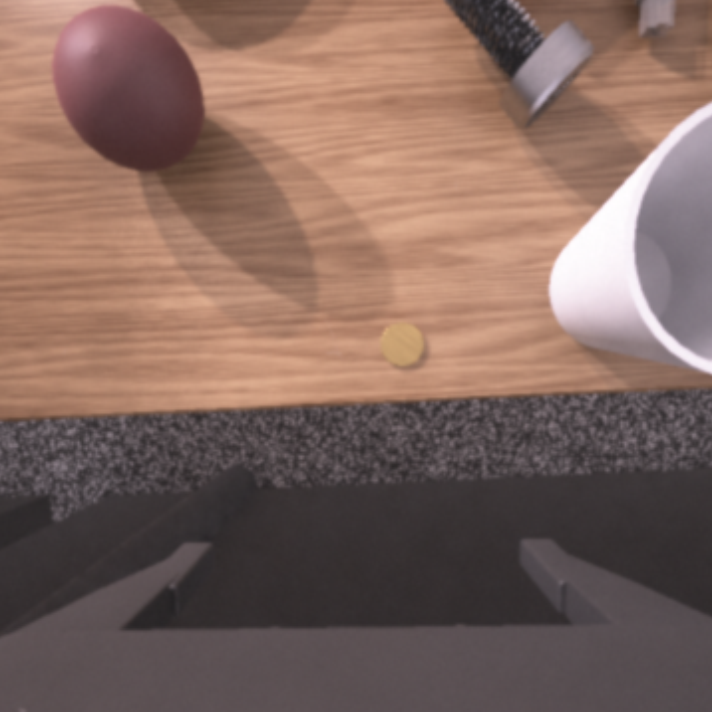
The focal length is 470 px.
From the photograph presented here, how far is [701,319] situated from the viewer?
0.678 ft

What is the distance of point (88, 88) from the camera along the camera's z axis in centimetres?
19.0

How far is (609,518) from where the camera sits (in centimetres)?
75.8

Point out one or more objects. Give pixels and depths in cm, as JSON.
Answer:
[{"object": "ball", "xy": [128, 88], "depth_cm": 19.1}, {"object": "bolt", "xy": [516, 42], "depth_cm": 21.7}, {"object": "coin", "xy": [402, 345], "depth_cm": 23.6}]

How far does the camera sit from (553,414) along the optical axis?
3.538 ft

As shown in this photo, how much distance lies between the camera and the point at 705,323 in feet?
0.67

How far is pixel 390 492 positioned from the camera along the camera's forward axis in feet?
3.25

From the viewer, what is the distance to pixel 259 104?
244 millimetres

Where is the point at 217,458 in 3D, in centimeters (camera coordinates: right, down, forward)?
(-32.7, 25.9, 109.1)

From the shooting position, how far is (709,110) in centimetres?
14.9
